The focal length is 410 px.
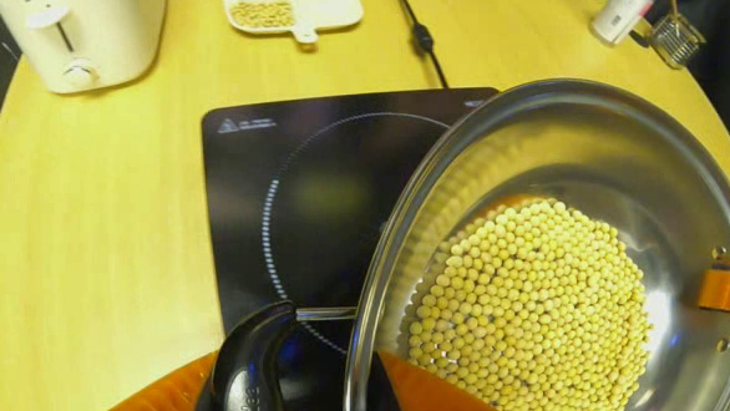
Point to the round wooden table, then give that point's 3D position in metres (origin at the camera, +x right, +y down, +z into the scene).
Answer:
[87,233], at (-0.214, 0.028, 0.256)

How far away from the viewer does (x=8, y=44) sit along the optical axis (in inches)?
14.91

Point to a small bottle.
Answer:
(627, 5)

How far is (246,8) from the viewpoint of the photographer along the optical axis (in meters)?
0.38

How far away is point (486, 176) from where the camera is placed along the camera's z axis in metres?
0.21

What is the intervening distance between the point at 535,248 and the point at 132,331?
0.28m

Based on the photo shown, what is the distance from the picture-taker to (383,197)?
273 mm

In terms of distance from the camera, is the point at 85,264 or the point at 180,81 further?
the point at 180,81

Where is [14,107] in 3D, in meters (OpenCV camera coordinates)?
(-0.356, -0.114, 0.280)

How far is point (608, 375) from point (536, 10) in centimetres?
57.8

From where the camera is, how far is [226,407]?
4.06 inches

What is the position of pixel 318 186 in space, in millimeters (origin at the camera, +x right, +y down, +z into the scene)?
(-31, -15, 266)

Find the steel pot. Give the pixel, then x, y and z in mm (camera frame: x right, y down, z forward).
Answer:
(561, 282), at (126, 55, 229)

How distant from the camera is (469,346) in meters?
0.20

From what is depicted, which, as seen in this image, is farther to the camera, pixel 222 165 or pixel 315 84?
pixel 315 84

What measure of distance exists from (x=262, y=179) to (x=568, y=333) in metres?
0.23

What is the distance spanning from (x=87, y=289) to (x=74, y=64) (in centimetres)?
22.4

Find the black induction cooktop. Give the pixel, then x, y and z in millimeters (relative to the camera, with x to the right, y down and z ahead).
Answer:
(299, 196), at (-43, -7, 261)

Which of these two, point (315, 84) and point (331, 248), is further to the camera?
point (315, 84)

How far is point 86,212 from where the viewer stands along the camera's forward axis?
0.859 ft

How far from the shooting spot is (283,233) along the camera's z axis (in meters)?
0.25

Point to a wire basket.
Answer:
(677, 40)
